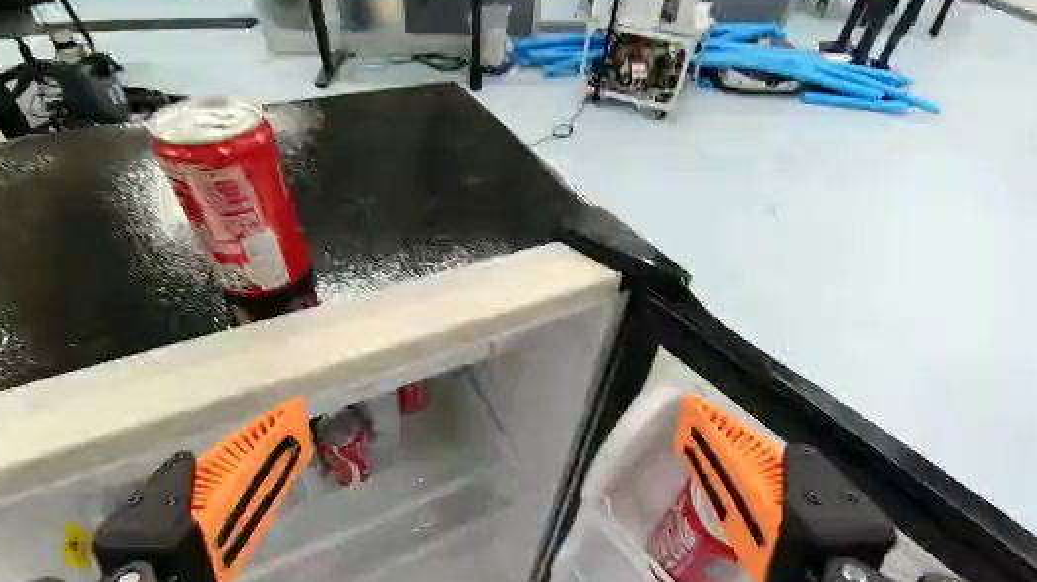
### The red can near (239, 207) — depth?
~25.0 centimeters.

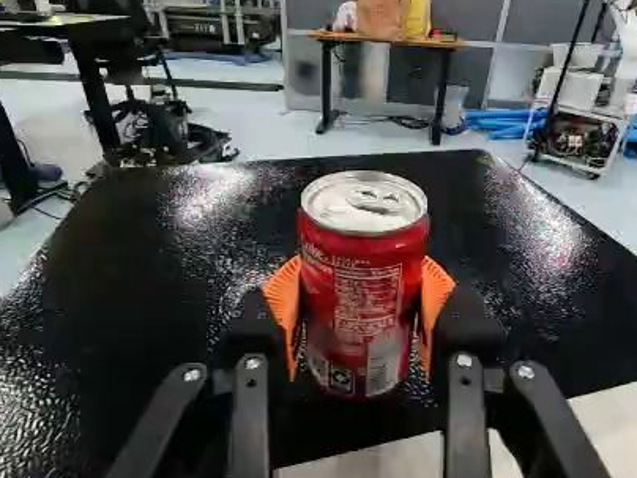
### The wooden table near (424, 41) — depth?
~237.2 centimeters.

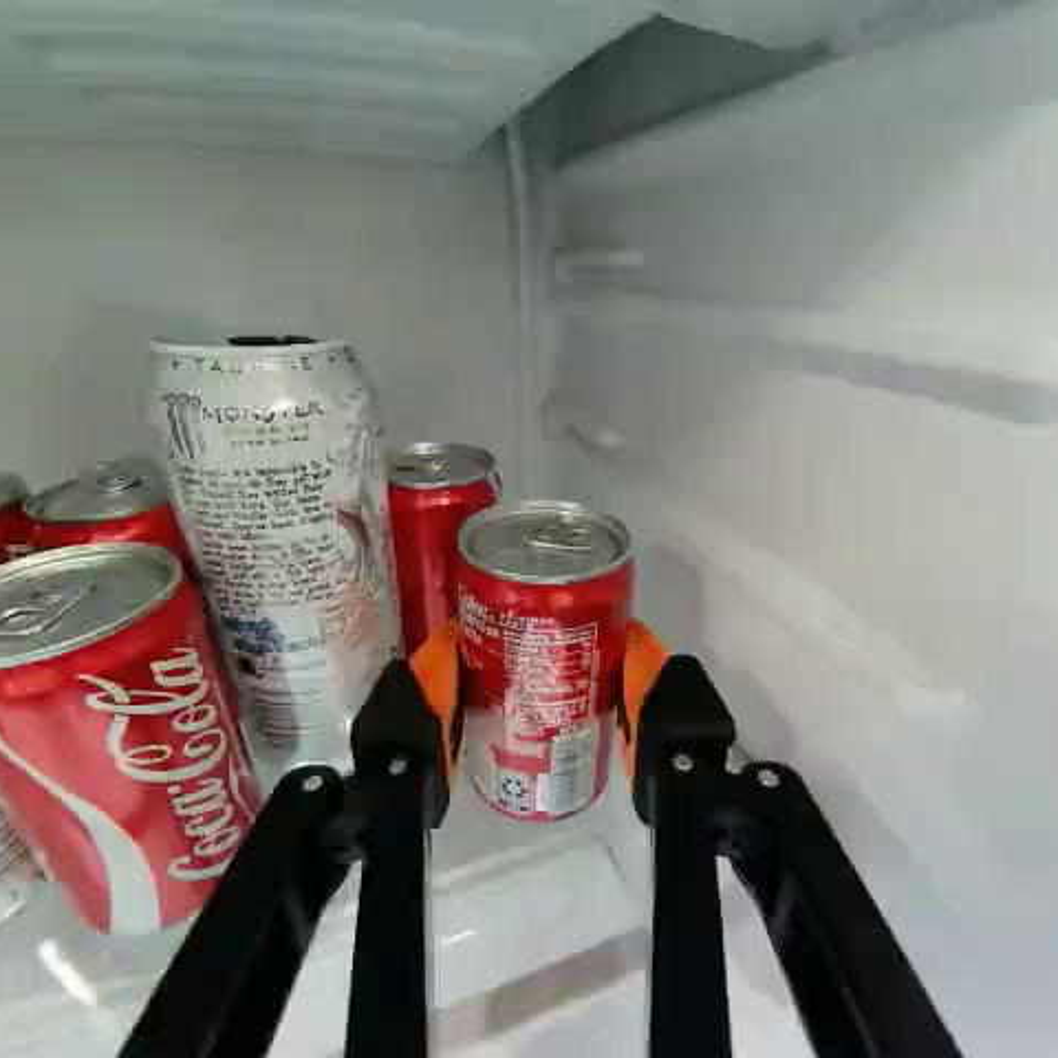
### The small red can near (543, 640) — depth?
~14.8 centimeters.

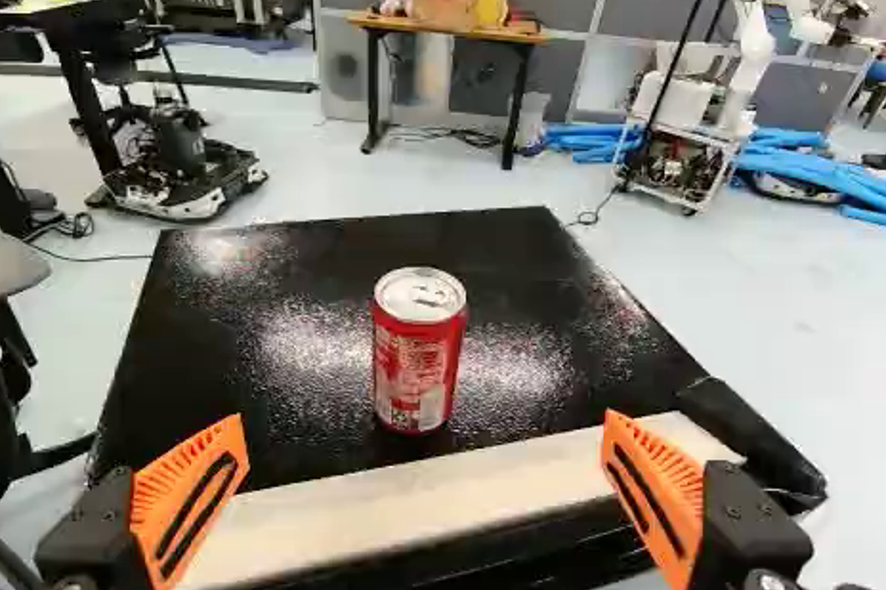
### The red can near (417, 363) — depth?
~26.9 centimeters.

